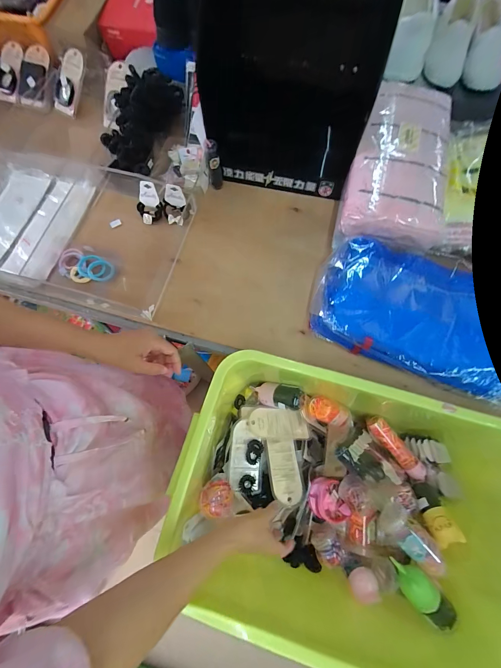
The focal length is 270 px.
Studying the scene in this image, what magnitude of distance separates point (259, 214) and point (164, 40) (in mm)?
440

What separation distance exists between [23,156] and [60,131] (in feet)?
0.696

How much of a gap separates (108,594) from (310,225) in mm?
675

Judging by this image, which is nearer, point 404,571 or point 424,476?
point 404,571

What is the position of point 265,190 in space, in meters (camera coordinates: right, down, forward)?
(0.034, -0.335, 0.635)

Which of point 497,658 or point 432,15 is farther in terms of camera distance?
point 432,15

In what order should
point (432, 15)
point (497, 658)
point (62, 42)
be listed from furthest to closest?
point (62, 42) → point (432, 15) → point (497, 658)

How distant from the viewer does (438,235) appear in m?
0.471

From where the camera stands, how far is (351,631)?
0.491 m

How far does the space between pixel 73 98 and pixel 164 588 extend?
1.112 m

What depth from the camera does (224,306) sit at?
57.5cm

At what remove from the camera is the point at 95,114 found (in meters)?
0.717

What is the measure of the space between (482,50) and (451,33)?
7.1 centimetres

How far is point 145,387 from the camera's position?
0.674 meters

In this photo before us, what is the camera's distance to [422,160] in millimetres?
496

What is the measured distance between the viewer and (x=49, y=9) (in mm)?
672

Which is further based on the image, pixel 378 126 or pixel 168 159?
pixel 168 159

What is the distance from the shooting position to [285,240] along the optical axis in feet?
2.009

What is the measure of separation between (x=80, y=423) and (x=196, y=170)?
0.565 meters

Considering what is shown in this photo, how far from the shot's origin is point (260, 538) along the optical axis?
1.352ft

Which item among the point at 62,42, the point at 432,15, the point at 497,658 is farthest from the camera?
the point at 62,42

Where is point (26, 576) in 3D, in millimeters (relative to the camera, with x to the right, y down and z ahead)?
(-214, 231, 260)

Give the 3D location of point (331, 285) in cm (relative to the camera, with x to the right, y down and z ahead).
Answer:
(14.1, -8.5, 47.3)
